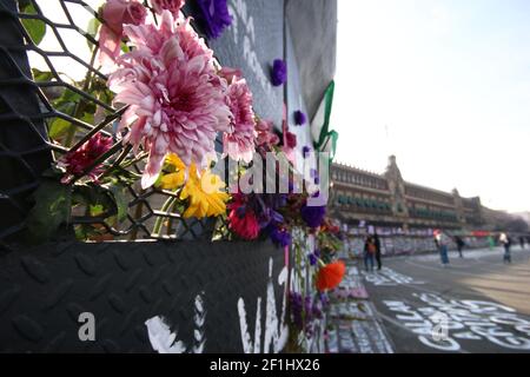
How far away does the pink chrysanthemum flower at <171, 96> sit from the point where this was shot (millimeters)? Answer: 221 millimeters
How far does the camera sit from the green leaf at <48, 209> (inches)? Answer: 9.0 inches
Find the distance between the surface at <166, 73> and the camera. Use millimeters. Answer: 217 millimeters
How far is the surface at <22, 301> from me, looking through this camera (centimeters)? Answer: 22.3 centimeters
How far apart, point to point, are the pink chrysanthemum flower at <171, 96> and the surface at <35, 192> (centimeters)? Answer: 10.8 centimeters
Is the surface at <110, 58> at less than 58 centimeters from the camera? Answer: Yes
